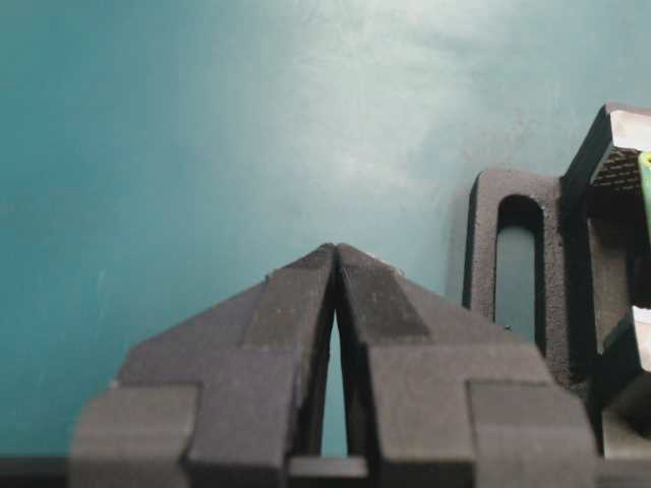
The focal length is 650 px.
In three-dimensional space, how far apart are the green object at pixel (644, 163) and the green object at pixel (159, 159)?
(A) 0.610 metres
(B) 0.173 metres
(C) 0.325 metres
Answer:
B
